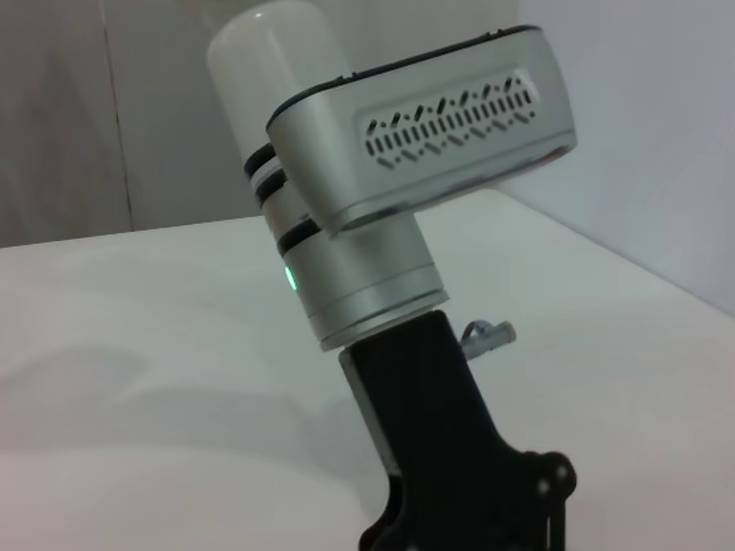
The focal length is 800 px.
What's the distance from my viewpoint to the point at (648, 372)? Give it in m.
Roughly 0.577 m from the viewpoint.

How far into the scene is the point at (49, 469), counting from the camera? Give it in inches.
Estimated at 18.3 in.

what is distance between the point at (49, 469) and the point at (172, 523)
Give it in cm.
Estimated: 9.0 cm.

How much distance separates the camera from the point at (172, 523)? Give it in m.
I'd estimate 0.426 m.

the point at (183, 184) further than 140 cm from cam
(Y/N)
Y

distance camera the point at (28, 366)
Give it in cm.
Around 56.4 cm.

